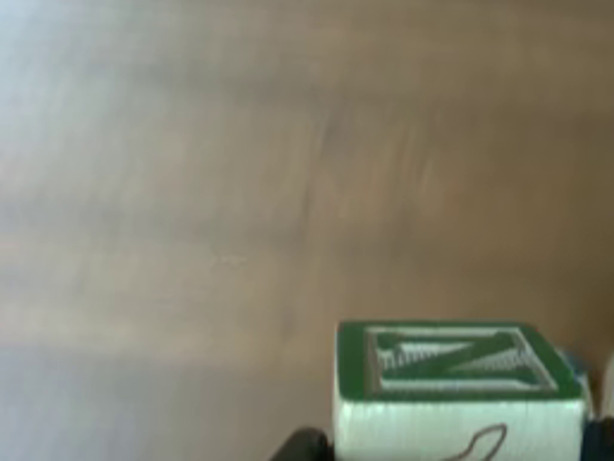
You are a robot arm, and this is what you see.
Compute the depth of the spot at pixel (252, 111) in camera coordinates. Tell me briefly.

The depth is 28.3 cm.

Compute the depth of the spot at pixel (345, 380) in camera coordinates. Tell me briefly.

The depth is 9.1 cm.

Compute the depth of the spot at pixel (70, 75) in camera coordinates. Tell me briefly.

The depth is 28.5 cm.

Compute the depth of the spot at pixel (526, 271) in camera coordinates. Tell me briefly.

The depth is 28.7 cm.

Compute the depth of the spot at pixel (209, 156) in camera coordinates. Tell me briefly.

The depth is 28.7 cm.

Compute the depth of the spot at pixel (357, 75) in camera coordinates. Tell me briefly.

The depth is 27.7 cm.

